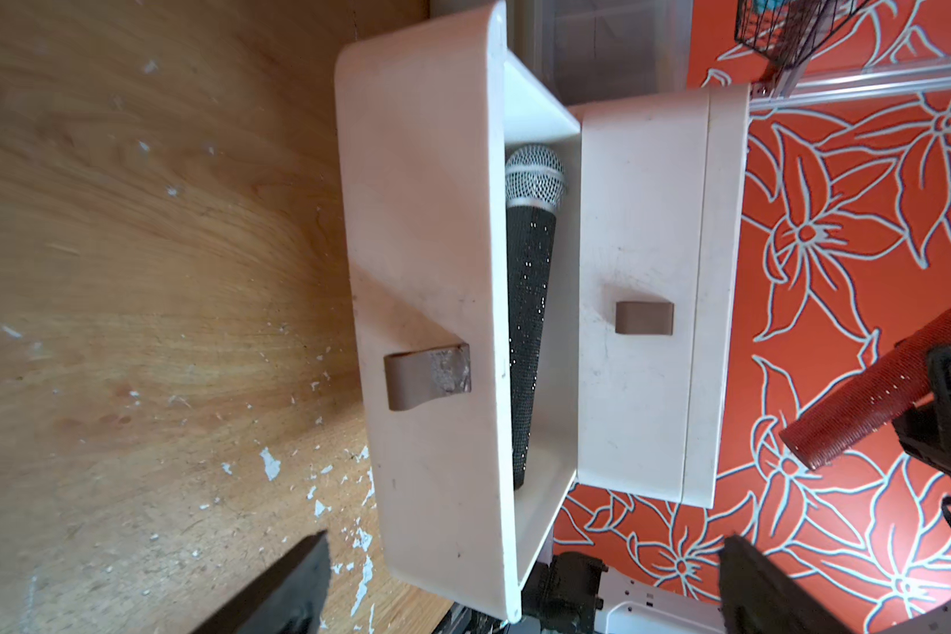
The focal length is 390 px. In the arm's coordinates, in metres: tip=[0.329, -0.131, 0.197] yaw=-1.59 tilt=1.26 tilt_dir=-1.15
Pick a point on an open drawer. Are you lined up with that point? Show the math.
Open drawer: at (427, 240)
Spot straight below the gripper: (99, 461)
Error right in the image ≈ 0.056 m
Error up in the image ≈ 0.085 m
Image right, in the arm's axes = (cos(yaw), sin(yaw)) = (cos(-1.59), sin(-1.59)) = (-0.019, -1.000)
Image up, in the arm's axes = (-sin(yaw), cos(yaw)) = (1.000, -0.019)
Move = error right * image right + error up * image up = 0.056 * (-0.019, -1.000) + 0.085 * (1.000, -0.019) = (0.084, -0.058) m
Goal = tip + move = (0.329, -0.131) + (0.084, -0.058) = (0.413, -0.189) m
Distance to move = sqrt(0.084^2 + (-0.058)^2) = 0.102 m
Lined up (within 0.02 m)? 0.102 >= 0.02, so no
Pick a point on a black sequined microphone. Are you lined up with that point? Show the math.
Black sequined microphone: at (524, 299)
Spot straight below the gripper: (99, 461)
Error right in the image ≈ 0.172 m
Error up in the image ≈ 0.065 m
Image right, in the arm's axes = (cos(yaw), sin(yaw)) = (cos(-1.59), sin(-1.59)) = (-0.019, -1.000)
Image up, in the arm's axes = (-sin(yaw), cos(yaw)) = (1.000, -0.019)
Move = error right * image right + error up * image up = 0.172 * (-0.019, -1.000) + 0.065 * (1.000, -0.019) = (0.062, -0.173) m
Goal = tip + move = (0.329, -0.131) + (0.062, -0.173) = (0.391, -0.304) m
Distance to move = sqrt(0.062^2 + (-0.173)^2) = 0.184 m
Lined up (within 0.02 m)? 0.184 >= 0.02, so no
